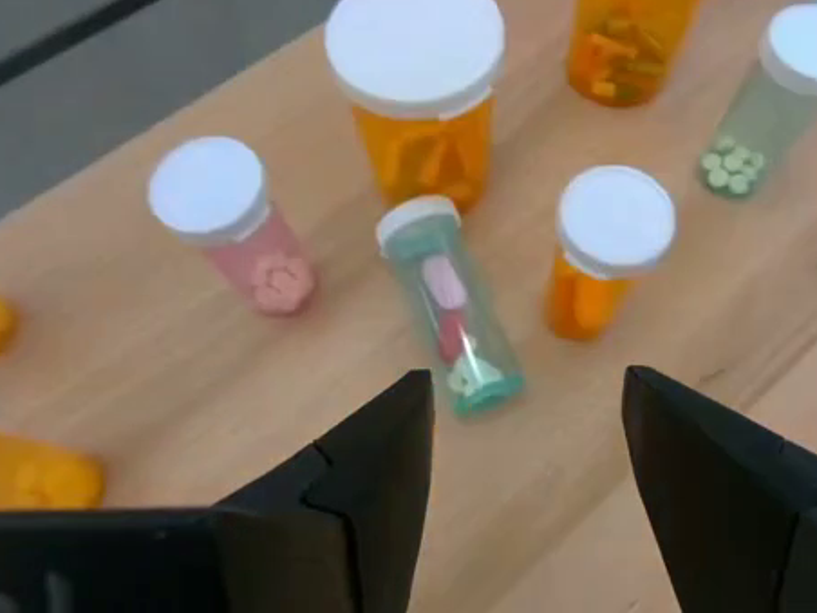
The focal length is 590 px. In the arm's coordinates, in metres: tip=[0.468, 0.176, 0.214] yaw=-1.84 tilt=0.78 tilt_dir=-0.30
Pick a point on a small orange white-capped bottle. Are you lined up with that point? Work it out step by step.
Small orange white-capped bottle: at (599, 254)
Spot straight below the gripper: (502, 456)
Gap right in the image ≈ 0.018 m
Gap up in the image ≈ 0.033 m
Image right, in the arm's axes = (cos(yaw), sin(yaw)) = (cos(-1.84), sin(-1.84)) = (-0.266, -0.964)
Image up, in the arm's axes = (-sin(yaw), cos(yaw)) = (0.964, -0.266)
Move = gap right × image right + gap up × image up = 0.018 × (-0.266, -0.964) + 0.033 × (0.964, -0.266) = (0.027, -0.026) m
New position = tip + move = (0.468, 0.176) + (0.027, -0.026) = (0.495, 0.150) m
Distance to move = √(0.027² + (-0.026)²) = 0.037 m
Lined up (within 0.02 m)? 0.037 ≥ 0.02, so no
